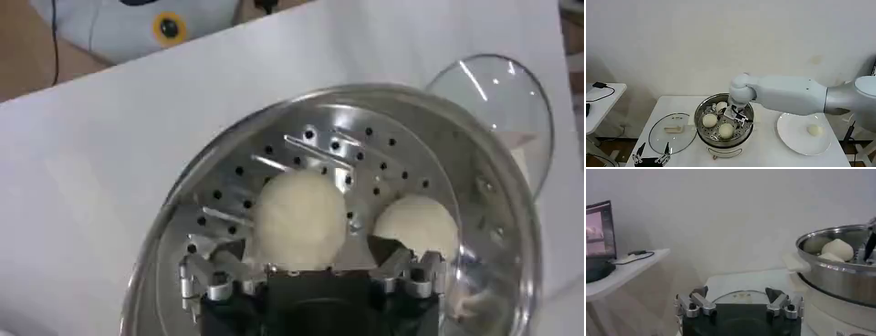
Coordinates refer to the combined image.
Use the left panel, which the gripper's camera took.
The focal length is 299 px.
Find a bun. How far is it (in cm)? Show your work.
Pixel: (298, 221)
Edges: (254, 211), (346, 229)
Size in the image = √((346 − 254)² + (229 − 211)²) = 94 px
Physical size ≈ 6.7 cm
Depth = focal length × physical size / size in the image = 299 × 6.7 / 94 = 21.3 cm
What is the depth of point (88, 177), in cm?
33.4
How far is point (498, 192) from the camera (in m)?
0.232
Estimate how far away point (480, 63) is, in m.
0.459
